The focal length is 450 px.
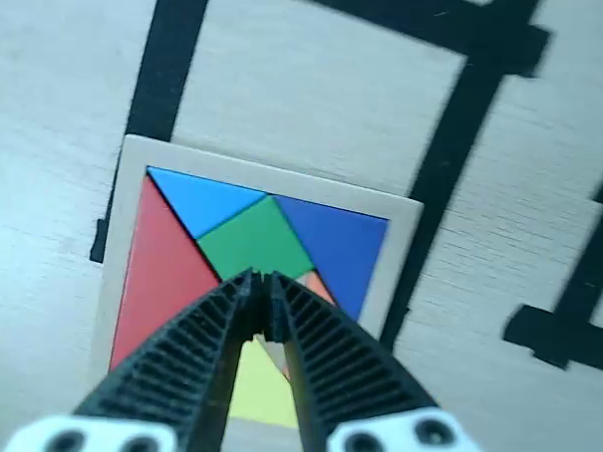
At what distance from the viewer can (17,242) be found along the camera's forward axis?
7.62 inches

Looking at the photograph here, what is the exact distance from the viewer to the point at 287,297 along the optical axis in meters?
0.12

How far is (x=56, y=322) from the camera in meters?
0.20

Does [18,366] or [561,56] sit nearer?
[561,56]

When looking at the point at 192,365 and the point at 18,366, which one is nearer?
the point at 192,365

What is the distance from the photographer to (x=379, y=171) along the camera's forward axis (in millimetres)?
187

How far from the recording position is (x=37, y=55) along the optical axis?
0.18 meters

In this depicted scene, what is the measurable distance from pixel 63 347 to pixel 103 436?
0.491 feet

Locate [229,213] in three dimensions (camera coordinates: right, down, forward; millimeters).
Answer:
(-29, -5, 184)

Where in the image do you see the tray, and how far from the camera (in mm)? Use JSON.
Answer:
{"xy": [279, 184], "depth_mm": 185}

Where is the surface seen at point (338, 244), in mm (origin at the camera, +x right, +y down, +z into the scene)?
(15, 8, 186)

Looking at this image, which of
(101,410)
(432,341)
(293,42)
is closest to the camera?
(101,410)

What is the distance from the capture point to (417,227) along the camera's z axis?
0.629ft

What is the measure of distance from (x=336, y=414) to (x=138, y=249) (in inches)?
5.25

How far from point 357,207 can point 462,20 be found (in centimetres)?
8.2

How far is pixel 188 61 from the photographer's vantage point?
178 millimetres

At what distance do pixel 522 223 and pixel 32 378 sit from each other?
22.7cm

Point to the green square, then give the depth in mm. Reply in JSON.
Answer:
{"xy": [256, 242], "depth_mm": 185}

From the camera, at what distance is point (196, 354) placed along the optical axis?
0.10 meters
